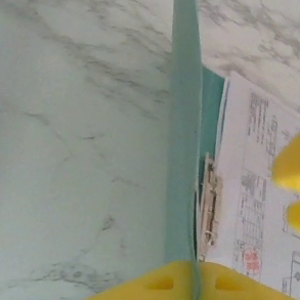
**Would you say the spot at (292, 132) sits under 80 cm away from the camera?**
yes

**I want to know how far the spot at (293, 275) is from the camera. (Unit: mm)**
Looks like 381 mm.

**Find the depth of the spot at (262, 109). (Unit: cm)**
It's roughly 44.8 cm from the lens.

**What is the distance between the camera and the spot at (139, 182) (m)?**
About 0.339 m.

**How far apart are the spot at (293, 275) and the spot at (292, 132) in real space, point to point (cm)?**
roughly 16.7 cm

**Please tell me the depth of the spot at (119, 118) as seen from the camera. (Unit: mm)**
I'd estimate 352 mm.

